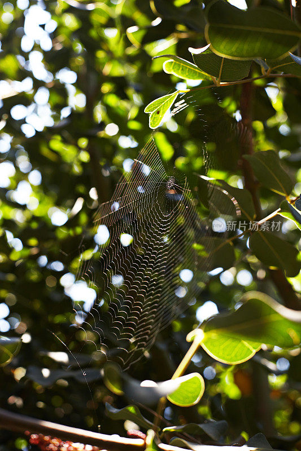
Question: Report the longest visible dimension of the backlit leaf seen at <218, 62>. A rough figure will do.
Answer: 54 millimeters

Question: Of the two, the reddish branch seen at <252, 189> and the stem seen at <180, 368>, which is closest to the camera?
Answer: the stem

